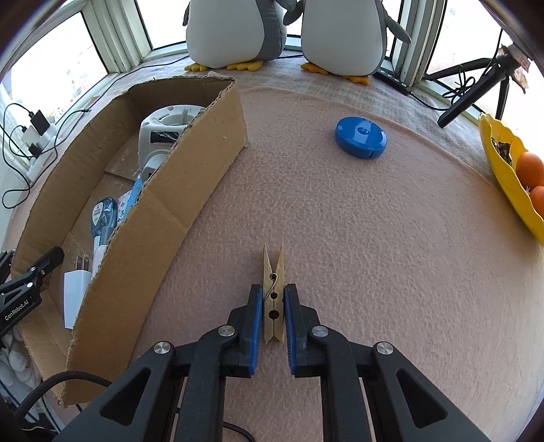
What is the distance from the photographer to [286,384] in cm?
10.5

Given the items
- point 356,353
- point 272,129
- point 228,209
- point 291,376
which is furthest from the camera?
point 272,129

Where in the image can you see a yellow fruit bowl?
(503,177)

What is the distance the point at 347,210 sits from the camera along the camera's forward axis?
14.6 cm

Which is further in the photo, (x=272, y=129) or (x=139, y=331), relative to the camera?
(x=272, y=129)

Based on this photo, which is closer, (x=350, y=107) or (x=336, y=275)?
(x=336, y=275)

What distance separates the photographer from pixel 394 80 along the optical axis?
0.722 feet

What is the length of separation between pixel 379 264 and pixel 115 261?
157 millimetres

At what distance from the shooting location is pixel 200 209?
14.5cm

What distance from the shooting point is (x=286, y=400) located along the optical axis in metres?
0.101

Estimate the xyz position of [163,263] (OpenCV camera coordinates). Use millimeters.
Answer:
(-71, 18, 123)

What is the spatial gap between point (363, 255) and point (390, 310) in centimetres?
4.2

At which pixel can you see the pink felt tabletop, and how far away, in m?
(374, 238), 0.137 m

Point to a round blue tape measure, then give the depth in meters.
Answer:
(361, 136), 0.159 meters

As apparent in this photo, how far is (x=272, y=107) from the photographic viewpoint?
0.647 ft

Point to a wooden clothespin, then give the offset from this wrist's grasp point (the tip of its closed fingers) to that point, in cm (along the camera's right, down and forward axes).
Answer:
[272, 292], offset (-0.1, -0.5, -1.2)

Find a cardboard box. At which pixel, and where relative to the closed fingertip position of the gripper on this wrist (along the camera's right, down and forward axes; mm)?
(163, 217), offset (-63, -47, -22)

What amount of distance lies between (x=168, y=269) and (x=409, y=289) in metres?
0.172

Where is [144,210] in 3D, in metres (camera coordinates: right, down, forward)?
(-0.063, -0.013, 0.089)

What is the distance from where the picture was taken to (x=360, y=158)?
6.50 inches

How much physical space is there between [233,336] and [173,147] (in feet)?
0.309

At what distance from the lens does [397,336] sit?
0.110m
